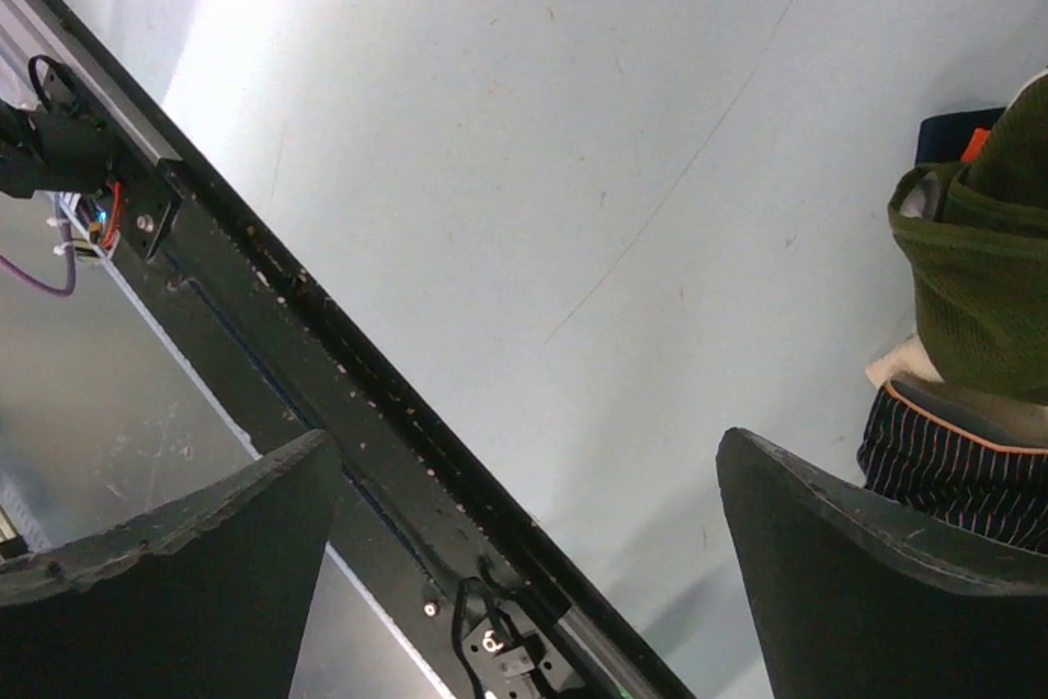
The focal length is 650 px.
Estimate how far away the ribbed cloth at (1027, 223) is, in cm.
25.7
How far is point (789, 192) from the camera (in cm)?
32.9
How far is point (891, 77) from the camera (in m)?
0.301
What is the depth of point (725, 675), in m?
0.383
